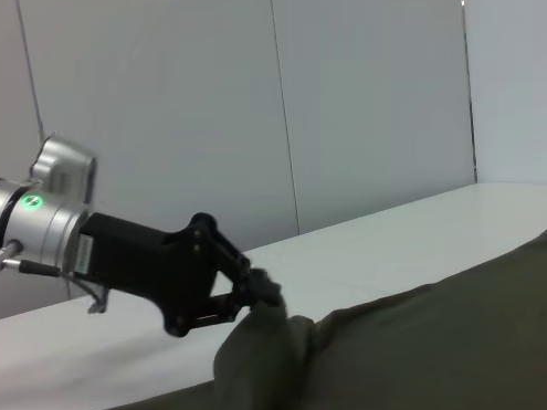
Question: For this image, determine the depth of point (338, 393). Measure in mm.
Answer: 476 mm

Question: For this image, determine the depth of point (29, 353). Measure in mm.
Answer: 683 mm

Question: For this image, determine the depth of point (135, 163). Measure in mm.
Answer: 1007 mm

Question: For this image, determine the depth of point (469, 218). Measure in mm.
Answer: 1043 mm

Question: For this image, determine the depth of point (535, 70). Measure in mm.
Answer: 1185 mm

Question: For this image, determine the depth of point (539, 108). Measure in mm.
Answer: 1192 mm

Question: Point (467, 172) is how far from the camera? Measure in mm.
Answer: 1332 mm

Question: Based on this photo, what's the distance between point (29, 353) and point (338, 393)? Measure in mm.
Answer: 359 mm

